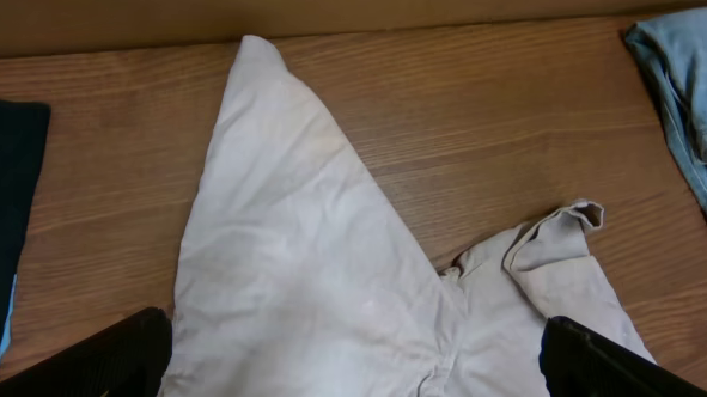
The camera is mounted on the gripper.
Question: What lateral correction lines the TCP up with the black garment near (11, 123)? Answer in cm.
Answer: The off-center distance of the black garment near (11, 123) from the gripper centerline is 31 centimetres left.

Question: Before grasping the beige cloth near (324, 322), does the gripper need to go left?
Answer: Yes

Question: How much further along its pointing direction must the tool tip go to reach the level of the beige cloth near (324, 322)? Answer in cm.
Answer: Counting only the direction the gripper points, the beige cloth near (324, 322) is ahead of the jaw tips by 21 centimetres.

Question: if the hand moves 10 centimetres straight ahead, does it still fall short of the black garment near (11, 123)
Answer: Yes

